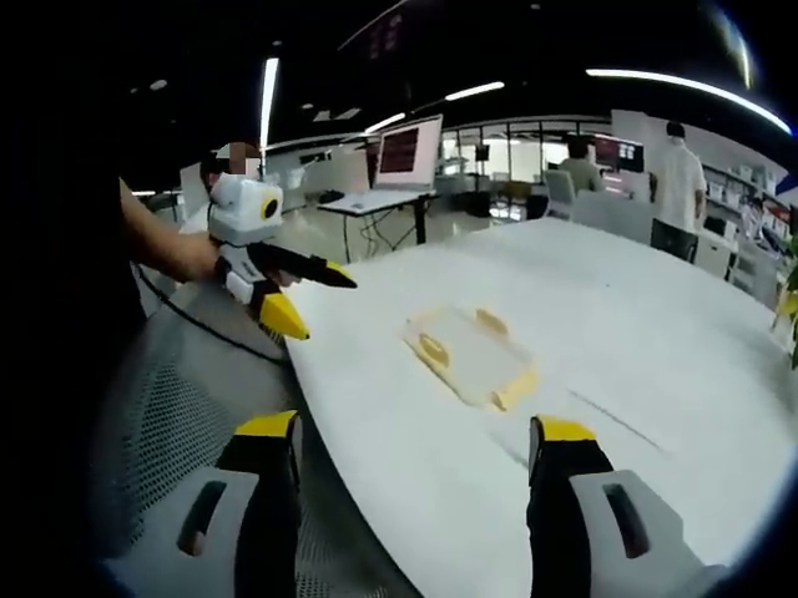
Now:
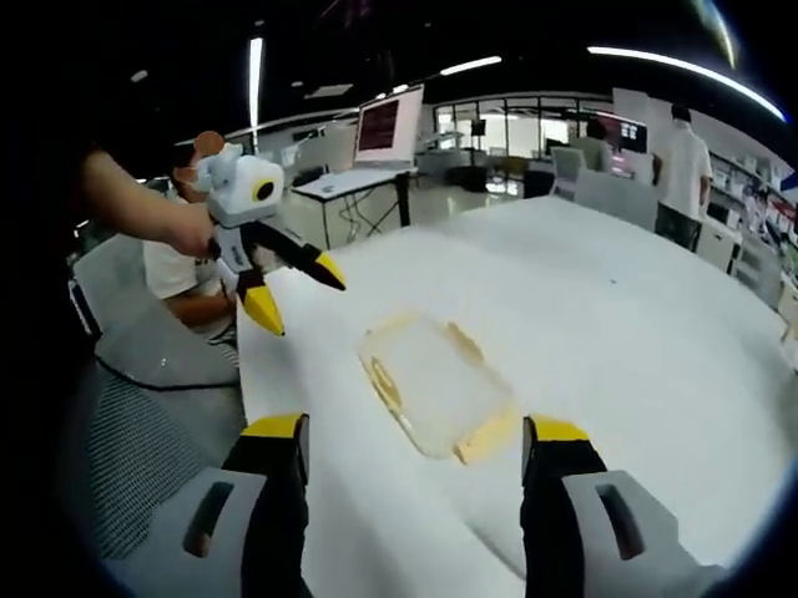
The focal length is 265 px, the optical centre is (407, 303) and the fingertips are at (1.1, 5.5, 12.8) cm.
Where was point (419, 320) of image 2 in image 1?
[453, 312]
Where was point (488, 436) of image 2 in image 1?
[518, 390]
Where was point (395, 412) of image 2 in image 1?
[441, 374]
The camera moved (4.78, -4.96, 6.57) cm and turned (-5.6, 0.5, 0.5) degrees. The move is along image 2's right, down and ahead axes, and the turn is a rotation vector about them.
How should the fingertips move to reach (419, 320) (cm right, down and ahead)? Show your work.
Same point in image 1: (453, 312)
Lens distortion: small
With the camera's turn undone = (453, 312) rotated by (5.6, -0.5, -0.5) degrees = (451, 286)
Disparity in y = 286 - 320 = -34 px
Pixels from centre = 286 - 303 = -17 px
Depth = (focal length * move down - pixels from centre * move ahead) / disparity = (265 * (-4.96) - (-17) * 6.57) / (-34) = (-1314.4 - (-111.69)) / (-34) = -1202.71 / (-34) = 35.4 cm
Right of the camera = (x - centre x) * depth / focal length = (419 - 407) * 35.4 / 265 = 1.6 cm
Down from the camera = (y - centre y) * depth / focal length = (320 - 303) * 35.4 / 265 = 2.3 cm
From the fingertips = (right, down, depth) - fingertips = (1.6, 2.3, 35.4) - (1.1, 5.5, 12.8) = (0.5, -3.2, 22.6) cm
Would closing now pinch that exact spot? no
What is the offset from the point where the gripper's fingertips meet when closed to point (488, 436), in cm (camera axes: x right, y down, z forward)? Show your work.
Same point in image 1: (518, 390)
Lens distortion: too large to triangulate
Depth by eye ~ 20.4 cm
Right of the camera ~ 7.1 cm
Down from the camera ~ 11.7 cm
From the fingertips = (right, down, depth) - fingertips = (7.1, 11.7, 20.4) - (1.1, 5.5, 12.8) = (6.0, 6.2, 7.6) cm
Would closing now pinch that exact spot? no
